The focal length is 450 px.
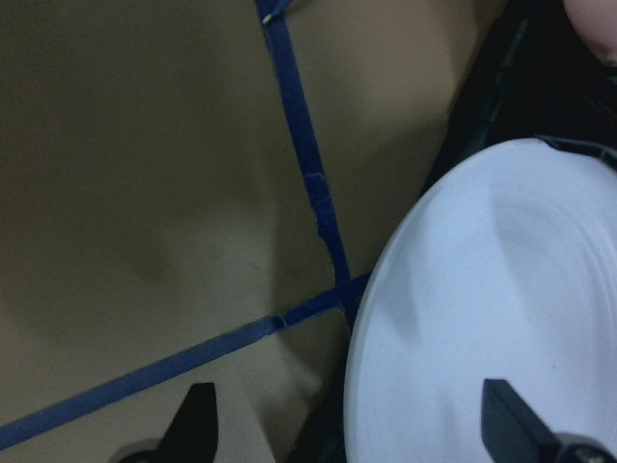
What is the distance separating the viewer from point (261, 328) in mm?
200

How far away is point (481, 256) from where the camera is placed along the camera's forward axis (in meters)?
0.202

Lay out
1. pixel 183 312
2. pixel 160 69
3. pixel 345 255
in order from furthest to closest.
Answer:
pixel 345 255 → pixel 183 312 → pixel 160 69

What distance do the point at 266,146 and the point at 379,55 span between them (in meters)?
0.062

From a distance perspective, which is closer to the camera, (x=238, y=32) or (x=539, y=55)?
(x=238, y=32)

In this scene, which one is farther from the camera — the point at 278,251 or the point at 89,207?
the point at 278,251

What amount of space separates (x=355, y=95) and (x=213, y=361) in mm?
130

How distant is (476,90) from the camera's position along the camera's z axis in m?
0.199

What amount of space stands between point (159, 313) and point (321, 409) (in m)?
0.094

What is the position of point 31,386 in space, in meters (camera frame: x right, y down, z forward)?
(-0.108, 0.059, 0.172)

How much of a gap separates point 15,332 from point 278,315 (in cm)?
10.1

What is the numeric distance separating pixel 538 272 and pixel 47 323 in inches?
8.51

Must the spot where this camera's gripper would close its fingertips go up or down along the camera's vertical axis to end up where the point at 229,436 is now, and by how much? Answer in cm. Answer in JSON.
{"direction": "down", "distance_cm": 3.7}

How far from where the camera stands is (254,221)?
0.614 feet

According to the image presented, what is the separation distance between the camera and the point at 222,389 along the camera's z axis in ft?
0.658

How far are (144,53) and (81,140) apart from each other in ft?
0.124

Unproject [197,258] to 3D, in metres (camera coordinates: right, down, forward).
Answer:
(-0.046, 0.010, 0.183)

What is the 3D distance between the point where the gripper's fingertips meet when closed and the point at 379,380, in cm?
2.4

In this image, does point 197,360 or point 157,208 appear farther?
point 197,360

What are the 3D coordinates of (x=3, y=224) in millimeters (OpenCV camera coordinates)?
(-108, -3, 156)

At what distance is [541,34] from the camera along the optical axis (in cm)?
18.9

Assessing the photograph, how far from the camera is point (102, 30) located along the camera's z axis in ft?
0.500

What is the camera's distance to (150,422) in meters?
0.192

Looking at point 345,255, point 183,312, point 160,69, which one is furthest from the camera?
point 345,255

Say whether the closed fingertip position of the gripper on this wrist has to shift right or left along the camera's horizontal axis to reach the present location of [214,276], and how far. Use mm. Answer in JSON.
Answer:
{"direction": "left", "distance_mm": 53}

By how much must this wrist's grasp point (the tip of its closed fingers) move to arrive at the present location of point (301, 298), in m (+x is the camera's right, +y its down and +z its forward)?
(-0.017, -0.028, 0.043)

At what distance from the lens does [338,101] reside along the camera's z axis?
0.187 meters
